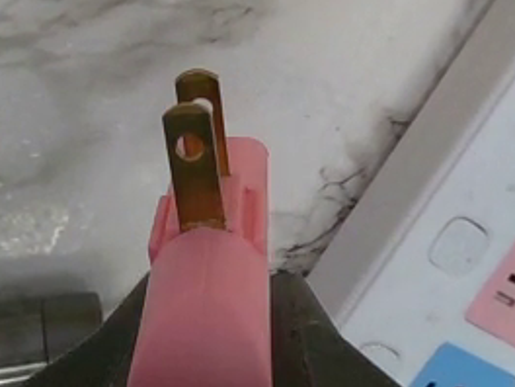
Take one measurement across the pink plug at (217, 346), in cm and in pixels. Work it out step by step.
Actual size ≈ 1.6 cm
Edge pixels: (137, 346), (270, 346)
Size in pixels = 270 - 137 = 133 px
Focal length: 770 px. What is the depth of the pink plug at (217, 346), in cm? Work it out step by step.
Distance = focal length · actual size / size in pixels = 770 · 1.6 / 133 = 9.3 cm
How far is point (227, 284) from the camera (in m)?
0.100
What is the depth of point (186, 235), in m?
0.113
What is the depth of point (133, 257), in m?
0.218
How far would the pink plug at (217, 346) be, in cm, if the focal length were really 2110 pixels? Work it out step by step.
Distance = focal length · actual size / size in pixels = 2110 · 1.6 / 133 = 25.4 cm
